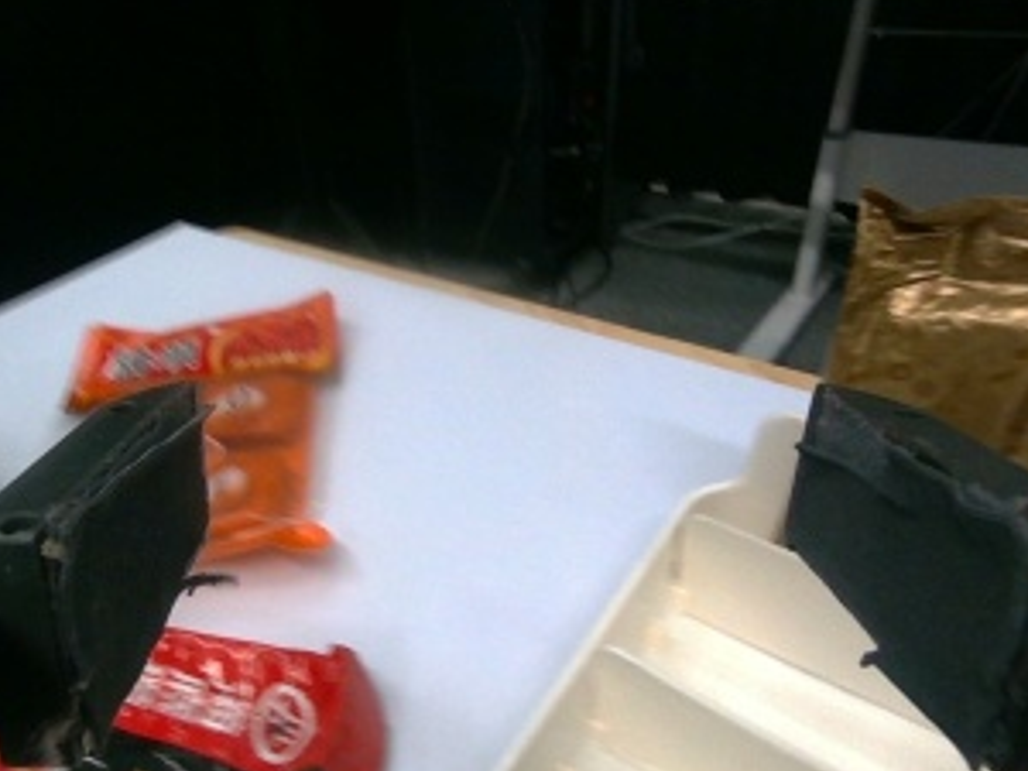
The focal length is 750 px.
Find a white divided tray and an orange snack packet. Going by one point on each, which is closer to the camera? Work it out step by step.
White divided tray: pixel (806, 714), depth ~ 27.9 cm
Orange snack packet: pixel (272, 340), depth ~ 52.9 cm
Compare the depths: 27.9 < 52.9
Answer: white divided tray
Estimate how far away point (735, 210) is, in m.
2.123
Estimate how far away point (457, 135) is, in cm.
157.4
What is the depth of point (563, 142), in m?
1.799
